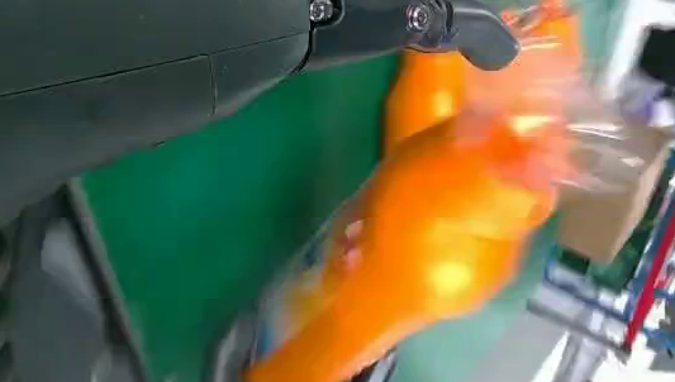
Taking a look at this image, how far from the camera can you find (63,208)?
0.274m

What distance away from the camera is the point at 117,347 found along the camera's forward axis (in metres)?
0.336

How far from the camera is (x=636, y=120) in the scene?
38.69 inches

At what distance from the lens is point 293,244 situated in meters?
0.419

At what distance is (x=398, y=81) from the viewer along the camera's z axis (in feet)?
1.363

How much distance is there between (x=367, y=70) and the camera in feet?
1.311

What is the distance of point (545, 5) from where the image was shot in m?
0.495

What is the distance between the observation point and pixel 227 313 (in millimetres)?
398
